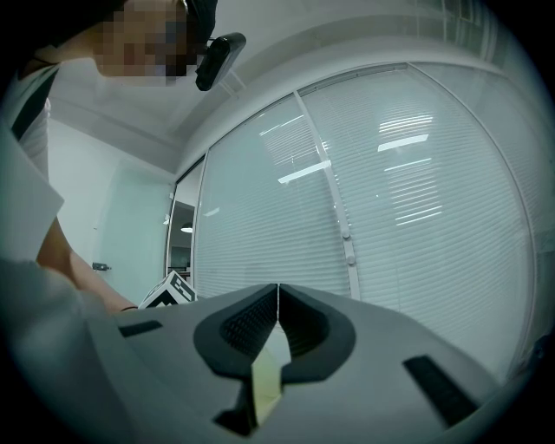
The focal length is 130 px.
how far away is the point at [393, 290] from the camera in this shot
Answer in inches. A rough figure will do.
~14 in
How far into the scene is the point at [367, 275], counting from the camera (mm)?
~405 mm
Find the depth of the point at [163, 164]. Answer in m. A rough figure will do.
~1.33 m
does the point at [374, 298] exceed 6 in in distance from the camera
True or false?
true
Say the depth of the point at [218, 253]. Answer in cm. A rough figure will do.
~76 cm
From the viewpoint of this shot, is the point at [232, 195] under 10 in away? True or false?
false
